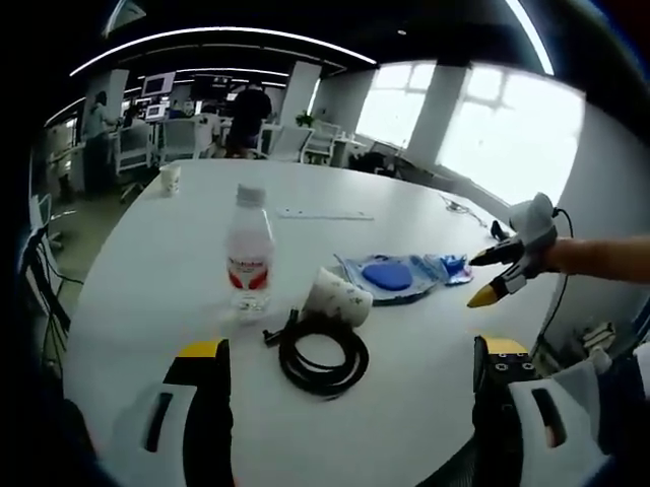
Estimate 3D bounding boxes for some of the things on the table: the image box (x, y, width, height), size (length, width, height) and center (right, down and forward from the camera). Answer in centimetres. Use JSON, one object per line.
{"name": "coiled black cable", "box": [265, 310, 105, 88], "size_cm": [10.9, 10.7, 1.6], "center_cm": [-0.6, 13.6, 24.2]}

